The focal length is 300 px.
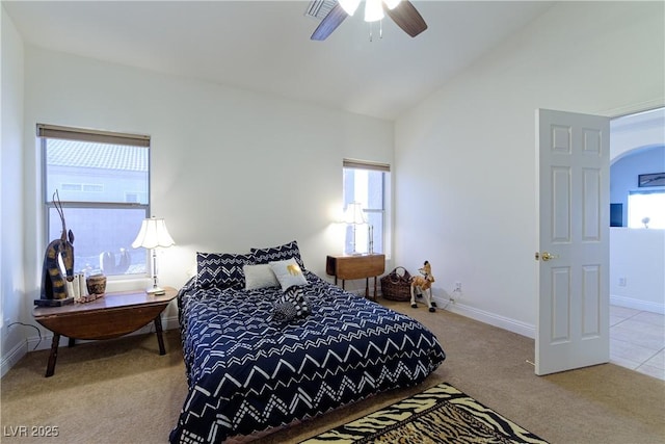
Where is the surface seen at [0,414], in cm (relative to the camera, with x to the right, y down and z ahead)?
(-205, 119, 183)

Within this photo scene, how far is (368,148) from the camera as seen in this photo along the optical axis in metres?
4.52

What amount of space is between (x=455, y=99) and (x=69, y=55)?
4167 millimetres

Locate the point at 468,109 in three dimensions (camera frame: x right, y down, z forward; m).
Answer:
(1.67, -1.38, 3.66)

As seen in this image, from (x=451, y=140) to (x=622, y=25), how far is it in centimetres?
175

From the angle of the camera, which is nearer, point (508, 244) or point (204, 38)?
point (204, 38)

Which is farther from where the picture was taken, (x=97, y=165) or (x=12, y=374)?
(x=97, y=165)

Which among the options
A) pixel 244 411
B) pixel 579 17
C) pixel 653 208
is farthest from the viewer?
pixel 653 208

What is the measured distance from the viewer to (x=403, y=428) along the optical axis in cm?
170

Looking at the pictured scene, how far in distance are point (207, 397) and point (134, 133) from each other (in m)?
2.75

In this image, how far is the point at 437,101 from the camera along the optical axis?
13.2 feet

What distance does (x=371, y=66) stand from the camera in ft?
11.2

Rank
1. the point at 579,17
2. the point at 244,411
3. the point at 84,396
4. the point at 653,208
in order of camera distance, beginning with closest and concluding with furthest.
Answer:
the point at 244,411
the point at 84,396
the point at 579,17
the point at 653,208

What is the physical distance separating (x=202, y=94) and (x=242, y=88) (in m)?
0.48

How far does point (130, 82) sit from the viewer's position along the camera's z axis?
3.01m

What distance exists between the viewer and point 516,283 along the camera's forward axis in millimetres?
3174

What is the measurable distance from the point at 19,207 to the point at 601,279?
4.99 meters

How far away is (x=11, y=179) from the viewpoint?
2.40 metres

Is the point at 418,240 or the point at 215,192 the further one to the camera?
the point at 418,240

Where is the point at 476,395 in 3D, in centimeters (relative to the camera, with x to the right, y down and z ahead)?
(99, 119, 203)

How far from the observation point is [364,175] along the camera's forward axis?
15.4 feet

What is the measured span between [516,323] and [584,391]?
1074 millimetres

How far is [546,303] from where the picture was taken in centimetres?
232
